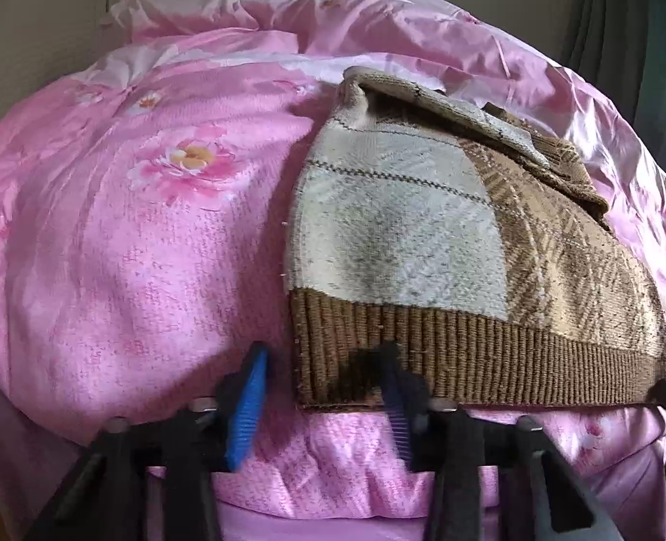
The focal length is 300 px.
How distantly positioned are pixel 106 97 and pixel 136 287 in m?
0.433

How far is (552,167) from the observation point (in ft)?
0.943

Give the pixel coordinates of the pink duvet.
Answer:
(106,259)

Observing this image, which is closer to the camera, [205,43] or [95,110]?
[95,110]

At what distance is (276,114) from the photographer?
0.800 feet

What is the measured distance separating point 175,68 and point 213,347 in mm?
401

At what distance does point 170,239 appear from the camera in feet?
0.447

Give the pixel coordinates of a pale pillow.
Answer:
[228,5]

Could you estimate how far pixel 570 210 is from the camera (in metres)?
0.218

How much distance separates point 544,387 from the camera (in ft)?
0.424

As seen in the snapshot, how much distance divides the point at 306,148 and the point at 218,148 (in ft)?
0.214

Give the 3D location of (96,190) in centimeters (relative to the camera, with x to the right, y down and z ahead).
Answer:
(-14.6, -5.0, 13.9)

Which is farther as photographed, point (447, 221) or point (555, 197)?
point (555, 197)

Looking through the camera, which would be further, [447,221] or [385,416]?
[447,221]

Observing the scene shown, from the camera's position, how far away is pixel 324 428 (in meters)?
0.107

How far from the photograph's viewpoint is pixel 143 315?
0.116 meters

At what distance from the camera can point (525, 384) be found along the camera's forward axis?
128 mm

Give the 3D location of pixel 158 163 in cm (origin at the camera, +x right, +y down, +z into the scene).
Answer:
(-10.9, -6.8, 15.8)

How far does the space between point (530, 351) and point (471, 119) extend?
23.5 cm
